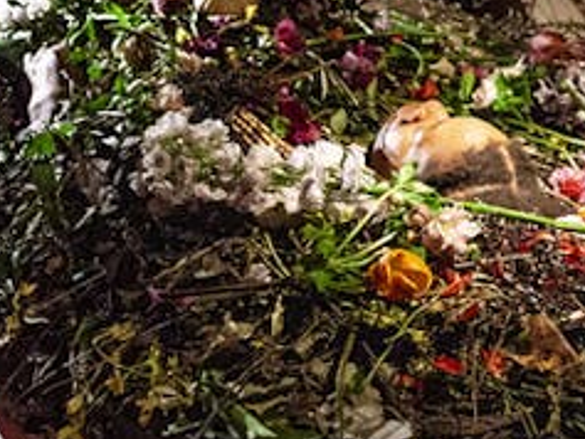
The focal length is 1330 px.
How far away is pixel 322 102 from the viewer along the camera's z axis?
2.24 metres

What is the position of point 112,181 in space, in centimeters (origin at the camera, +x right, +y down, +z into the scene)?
(-25, -5, 189)

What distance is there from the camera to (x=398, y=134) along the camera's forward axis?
2.01m

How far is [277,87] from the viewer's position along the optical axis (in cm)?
215

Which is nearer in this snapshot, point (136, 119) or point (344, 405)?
point (344, 405)

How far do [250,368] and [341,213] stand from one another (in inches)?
12.1

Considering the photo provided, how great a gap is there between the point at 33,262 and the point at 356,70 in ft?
2.24

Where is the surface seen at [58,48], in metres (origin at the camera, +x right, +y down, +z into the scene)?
(-0.38, -0.28, 2.23)

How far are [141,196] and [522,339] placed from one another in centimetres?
56

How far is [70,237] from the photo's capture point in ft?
6.09

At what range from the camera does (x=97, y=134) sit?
1.94 metres

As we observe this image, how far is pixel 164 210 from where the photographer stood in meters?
1.80

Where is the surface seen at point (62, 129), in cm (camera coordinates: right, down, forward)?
(-33, -13, 194)

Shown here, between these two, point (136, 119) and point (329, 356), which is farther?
point (136, 119)

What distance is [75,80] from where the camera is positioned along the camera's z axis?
220cm

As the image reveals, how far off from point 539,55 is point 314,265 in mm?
856

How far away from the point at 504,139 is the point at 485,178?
105 mm

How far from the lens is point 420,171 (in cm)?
190

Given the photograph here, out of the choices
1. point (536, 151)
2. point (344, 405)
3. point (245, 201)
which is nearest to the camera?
point (344, 405)

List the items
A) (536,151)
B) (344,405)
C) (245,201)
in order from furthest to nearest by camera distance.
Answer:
(536,151) > (245,201) > (344,405)

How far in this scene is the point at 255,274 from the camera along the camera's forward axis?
1689 mm

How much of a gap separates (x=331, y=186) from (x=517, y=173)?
0.29 m
